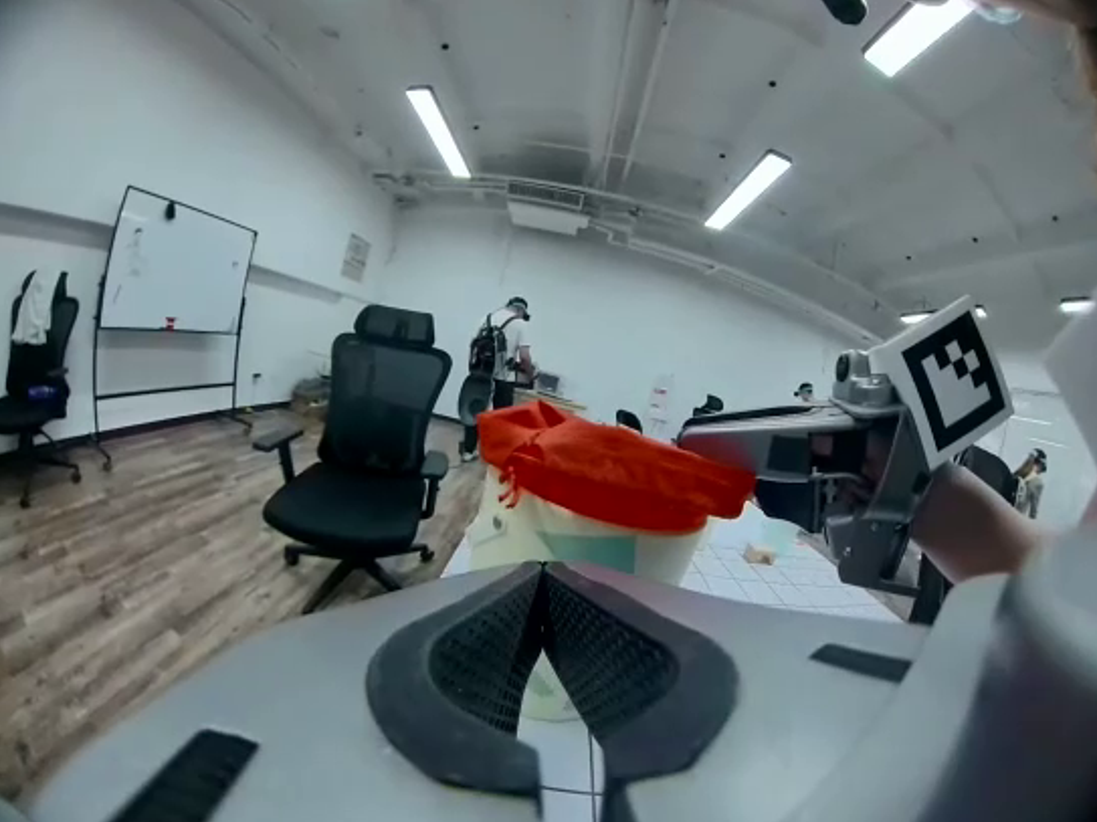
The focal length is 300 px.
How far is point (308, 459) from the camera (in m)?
2.037
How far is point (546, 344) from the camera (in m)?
4.016
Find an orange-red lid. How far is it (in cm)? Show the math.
Pixel: (607, 473)
Edge pixels: (601, 519), (621, 429)
Size in the image = sqrt((621 - 601)**2 + (519 - 429)**2) = 92 px
Physical size ~ 4.8 cm
Depth = focal length * physical size / size in the image = 300 * 4.8 / 92 = 15.7 cm
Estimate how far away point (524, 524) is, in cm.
17.5
